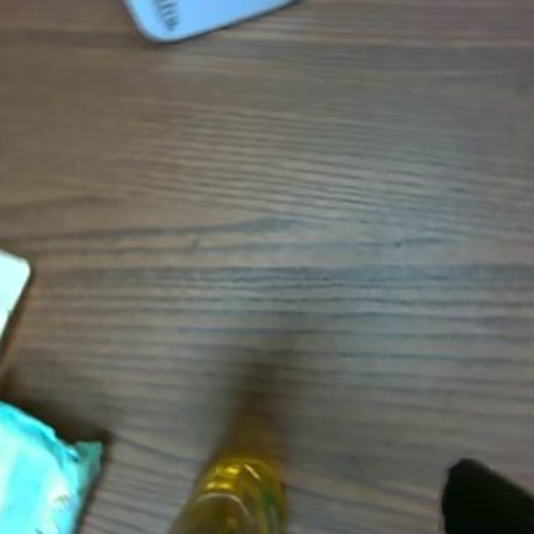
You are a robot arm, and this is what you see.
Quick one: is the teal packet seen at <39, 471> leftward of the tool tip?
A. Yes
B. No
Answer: A
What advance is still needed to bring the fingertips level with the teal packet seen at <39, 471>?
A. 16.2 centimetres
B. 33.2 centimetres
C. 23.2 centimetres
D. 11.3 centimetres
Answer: D
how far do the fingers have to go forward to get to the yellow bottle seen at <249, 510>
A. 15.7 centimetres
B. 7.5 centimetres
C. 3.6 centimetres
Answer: B
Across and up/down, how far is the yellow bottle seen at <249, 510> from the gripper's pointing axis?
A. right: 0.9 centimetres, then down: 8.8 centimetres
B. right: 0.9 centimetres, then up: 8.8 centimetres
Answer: A
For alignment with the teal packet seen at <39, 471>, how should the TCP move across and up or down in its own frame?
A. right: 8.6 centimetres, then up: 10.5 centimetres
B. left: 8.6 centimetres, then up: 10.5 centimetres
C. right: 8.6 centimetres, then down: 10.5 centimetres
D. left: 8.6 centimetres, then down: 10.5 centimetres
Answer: D
